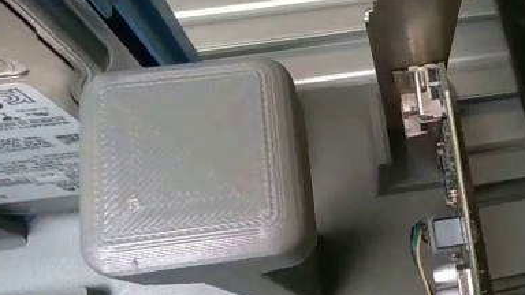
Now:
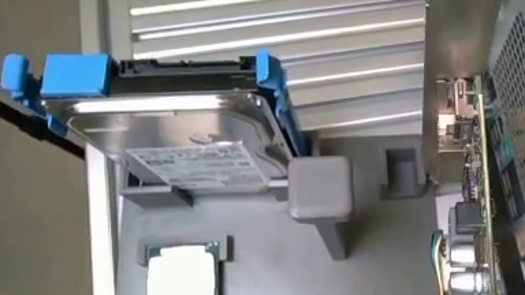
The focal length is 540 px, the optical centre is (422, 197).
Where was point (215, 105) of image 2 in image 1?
out of view
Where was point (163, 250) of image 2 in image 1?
out of view
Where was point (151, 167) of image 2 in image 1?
out of view
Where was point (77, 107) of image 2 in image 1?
out of view
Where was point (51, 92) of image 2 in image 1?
out of view
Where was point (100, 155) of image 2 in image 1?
out of view
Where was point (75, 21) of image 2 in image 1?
out of view
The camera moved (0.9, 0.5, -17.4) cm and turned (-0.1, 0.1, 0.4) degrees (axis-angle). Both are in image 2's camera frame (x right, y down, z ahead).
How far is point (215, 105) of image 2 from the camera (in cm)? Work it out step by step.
Match in image 1: out of view, so can't triangulate
Depth by eye ≈ 24.5 cm
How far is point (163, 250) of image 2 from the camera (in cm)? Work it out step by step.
Match in image 1: out of view, so can't triangulate
Depth by eye ≈ 35.6 cm
